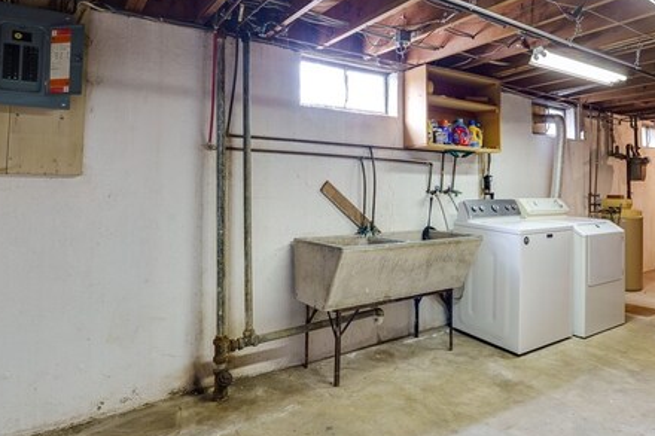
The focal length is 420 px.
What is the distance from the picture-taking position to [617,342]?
10.3ft

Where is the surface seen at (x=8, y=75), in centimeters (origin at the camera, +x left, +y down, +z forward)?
(149, -68, 225)

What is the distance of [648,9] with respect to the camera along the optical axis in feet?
7.48

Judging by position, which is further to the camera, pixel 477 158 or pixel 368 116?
pixel 477 158

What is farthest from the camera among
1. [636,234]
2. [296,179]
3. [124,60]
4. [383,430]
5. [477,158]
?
[636,234]

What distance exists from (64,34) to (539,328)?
11.6 ft

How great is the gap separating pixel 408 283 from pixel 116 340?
5.79 ft

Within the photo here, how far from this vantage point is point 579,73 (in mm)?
2996

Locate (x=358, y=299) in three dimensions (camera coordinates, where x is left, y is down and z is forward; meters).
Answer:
(-0.21, 0.52, 2.67)

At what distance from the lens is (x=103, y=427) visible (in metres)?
2.41

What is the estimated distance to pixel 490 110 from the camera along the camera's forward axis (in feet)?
12.1

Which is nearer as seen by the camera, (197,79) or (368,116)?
(197,79)

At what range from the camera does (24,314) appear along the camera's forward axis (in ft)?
7.76

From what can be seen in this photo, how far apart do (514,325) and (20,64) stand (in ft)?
11.0

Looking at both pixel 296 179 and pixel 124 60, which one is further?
pixel 296 179

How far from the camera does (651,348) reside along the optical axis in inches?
117

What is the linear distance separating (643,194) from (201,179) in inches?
242

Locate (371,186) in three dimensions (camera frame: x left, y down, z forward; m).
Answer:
(-0.37, -0.25, 3.36)

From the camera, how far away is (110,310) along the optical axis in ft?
8.35

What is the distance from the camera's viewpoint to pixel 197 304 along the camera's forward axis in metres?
2.75

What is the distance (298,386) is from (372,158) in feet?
5.72

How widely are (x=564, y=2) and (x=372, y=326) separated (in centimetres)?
258

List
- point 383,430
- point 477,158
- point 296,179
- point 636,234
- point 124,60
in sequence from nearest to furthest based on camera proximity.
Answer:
point 383,430 → point 124,60 → point 296,179 → point 477,158 → point 636,234
